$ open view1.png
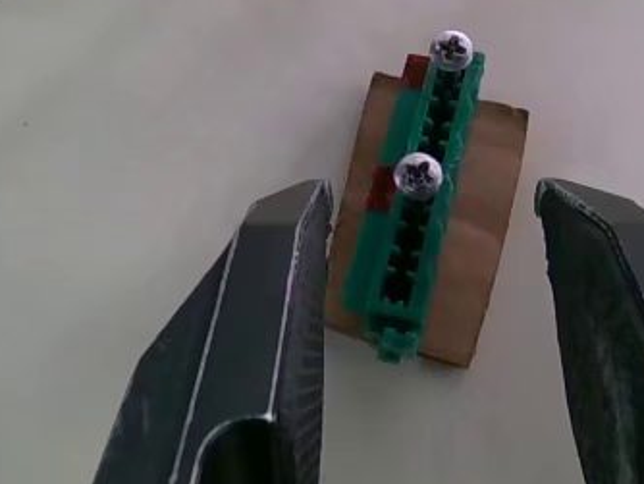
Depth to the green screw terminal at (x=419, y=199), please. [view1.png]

~10.8 cm

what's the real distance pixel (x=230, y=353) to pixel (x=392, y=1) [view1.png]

~8.9 cm

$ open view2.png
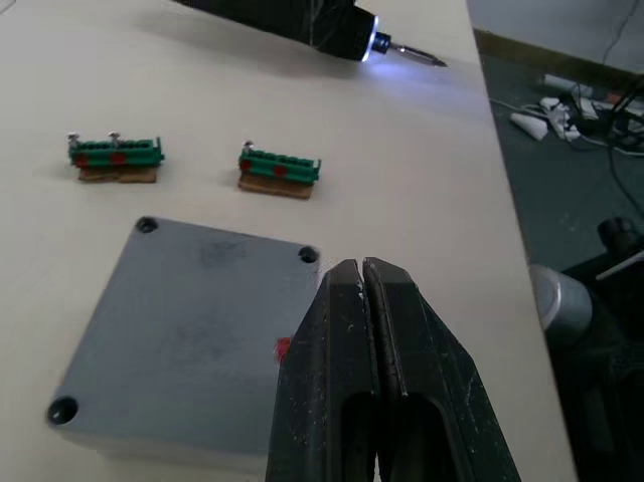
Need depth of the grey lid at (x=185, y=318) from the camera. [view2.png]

~13.0 cm

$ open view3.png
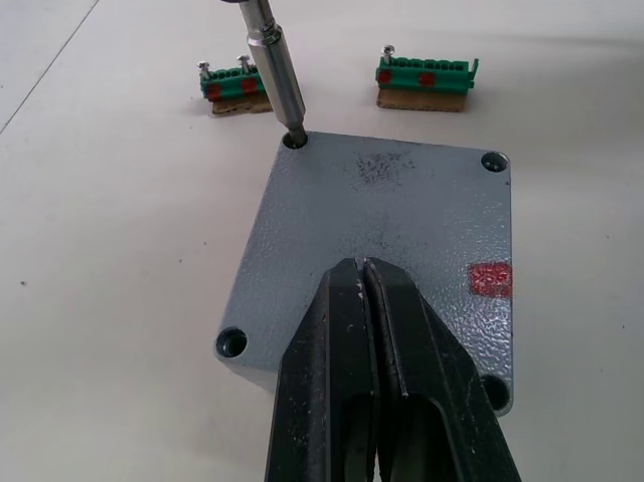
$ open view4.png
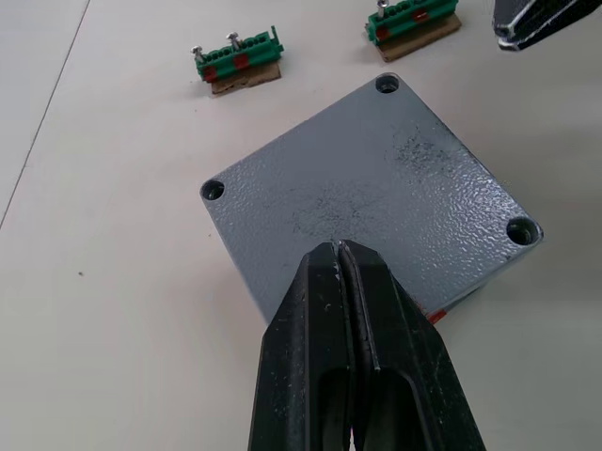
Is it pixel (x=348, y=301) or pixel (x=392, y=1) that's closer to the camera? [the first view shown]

pixel (x=348, y=301)

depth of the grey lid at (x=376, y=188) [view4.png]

~11.2 cm

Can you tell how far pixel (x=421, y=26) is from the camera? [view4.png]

~18.9 cm

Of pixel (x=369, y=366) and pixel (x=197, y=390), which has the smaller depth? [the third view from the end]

pixel (x=369, y=366)

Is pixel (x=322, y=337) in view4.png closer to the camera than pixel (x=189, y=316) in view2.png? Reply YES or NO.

YES

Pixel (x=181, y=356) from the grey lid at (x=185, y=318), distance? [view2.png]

~1.3 cm

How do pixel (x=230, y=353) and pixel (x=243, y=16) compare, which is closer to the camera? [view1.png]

pixel (x=230, y=353)

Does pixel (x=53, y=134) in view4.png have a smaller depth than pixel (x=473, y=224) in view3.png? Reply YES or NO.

NO

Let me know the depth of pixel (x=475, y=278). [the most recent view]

~9.6 cm

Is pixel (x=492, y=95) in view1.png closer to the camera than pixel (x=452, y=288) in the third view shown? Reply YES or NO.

NO

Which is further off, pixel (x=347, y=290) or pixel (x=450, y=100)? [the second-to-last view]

pixel (x=450, y=100)

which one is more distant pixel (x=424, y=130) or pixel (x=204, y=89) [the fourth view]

pixel (x=204, y=89)

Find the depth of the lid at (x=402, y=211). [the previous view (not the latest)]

~11.0 cm

